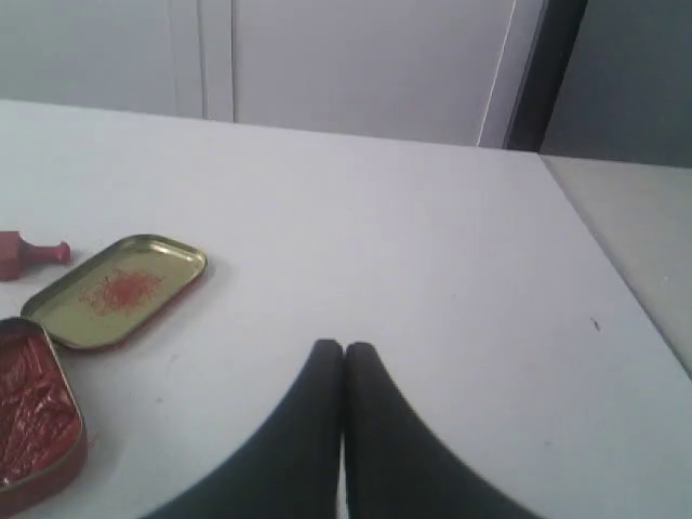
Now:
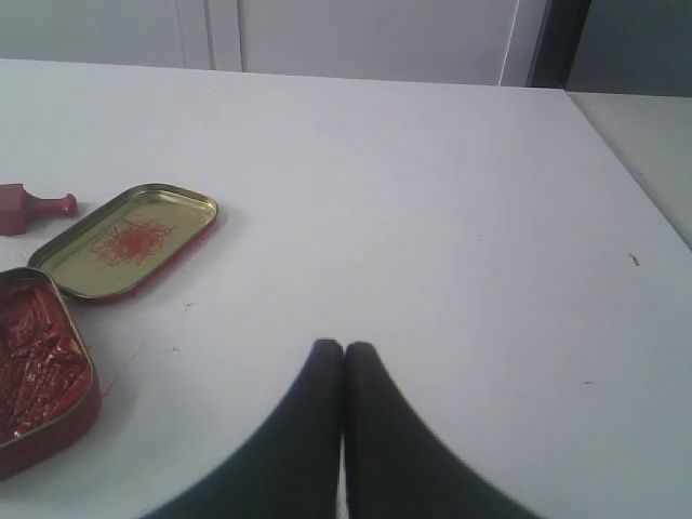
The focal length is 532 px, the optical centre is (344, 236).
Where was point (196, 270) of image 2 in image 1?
[183, 322]
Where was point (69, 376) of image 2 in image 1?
[58, 426]
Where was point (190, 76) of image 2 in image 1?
[185, 126]
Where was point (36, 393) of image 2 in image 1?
[25, 441]
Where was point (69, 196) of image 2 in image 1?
[63, 244]
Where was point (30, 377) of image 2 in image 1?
[20, 425]
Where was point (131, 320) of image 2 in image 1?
[118, 370]
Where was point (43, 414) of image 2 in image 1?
[32, 462]
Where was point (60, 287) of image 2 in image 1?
[51, 336]
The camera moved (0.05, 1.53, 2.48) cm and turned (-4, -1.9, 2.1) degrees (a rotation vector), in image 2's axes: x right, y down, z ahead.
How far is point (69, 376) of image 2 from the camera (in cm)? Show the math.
Same point in image 1: (58, 426)
Lens distortion: small
Without the rotation = (58, 426) rotated by (4, 1.9, -2.1) degrees = (93, 392)
Disparity in x = 93 − 69 = 24 px
Pixels from centre = 93 − 344 = -251 px
Depth = (focal length × move right − pixels from centre × move ahead) / disparity = (532 × 0.05 − (-251) × 2.48) / 24 = (26.6 − (-622.48)) / 24 = 649.08 / 24 = 27.0 cm
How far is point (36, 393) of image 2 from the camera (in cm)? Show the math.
Same point in image 1: (25, 441)
Lens distortion: small
Without the rotation = (25, 441) rotated by (4, 1.9, -2.1) degrees = (63, 407)
Disparity in x = 63 − 36 = 27 px
Pixels from centre = 63 − 344 = -281 px
Depth = (focal length × move right − pixels from centre × move ahead) / disparity = (532 × 0.05 − (-281) × 2.48) / 27 = (26.6 − (-696.88)) / 27 = 723.48 / 27 = 26.8 cm
